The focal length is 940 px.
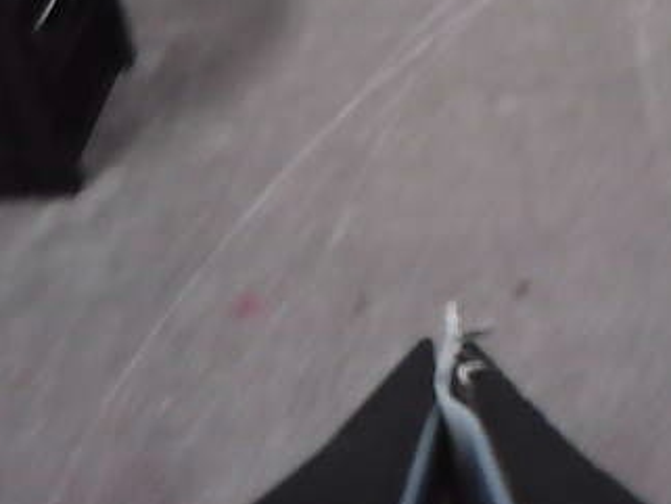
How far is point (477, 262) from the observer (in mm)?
320

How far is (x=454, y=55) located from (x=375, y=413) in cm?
35.2

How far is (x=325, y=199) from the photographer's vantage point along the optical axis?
1.174 feet

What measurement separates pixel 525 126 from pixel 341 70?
9.8cm

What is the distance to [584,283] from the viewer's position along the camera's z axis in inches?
12.02

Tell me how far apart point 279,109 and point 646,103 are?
0.522ft

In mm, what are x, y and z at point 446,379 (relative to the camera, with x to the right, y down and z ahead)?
(13, 15, 115)

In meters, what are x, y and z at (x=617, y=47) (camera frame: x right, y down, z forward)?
(0.133, -0.097, 0.428)

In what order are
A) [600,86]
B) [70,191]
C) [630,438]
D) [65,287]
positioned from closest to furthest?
1. [630,438]
2. [65,287]
3. [70,191]
4. [600,86]

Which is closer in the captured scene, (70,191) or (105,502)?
(105,502)

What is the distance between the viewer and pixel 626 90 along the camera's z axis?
0.40 meters

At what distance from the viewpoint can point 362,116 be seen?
402 millimetres

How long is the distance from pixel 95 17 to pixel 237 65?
6.6 cm

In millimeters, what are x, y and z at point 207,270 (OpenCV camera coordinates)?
(-43, 6, 333)

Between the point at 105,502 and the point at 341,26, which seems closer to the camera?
the point at 105,502

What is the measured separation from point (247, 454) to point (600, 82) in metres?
0.23

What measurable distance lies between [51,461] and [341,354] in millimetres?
85

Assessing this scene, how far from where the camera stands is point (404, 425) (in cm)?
10.3

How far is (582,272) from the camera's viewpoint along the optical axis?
0.31m

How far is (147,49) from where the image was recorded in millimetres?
471

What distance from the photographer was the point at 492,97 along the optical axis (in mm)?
404

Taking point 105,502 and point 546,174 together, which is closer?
point 105,502

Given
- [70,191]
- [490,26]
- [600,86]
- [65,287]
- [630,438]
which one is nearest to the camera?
[630,438]
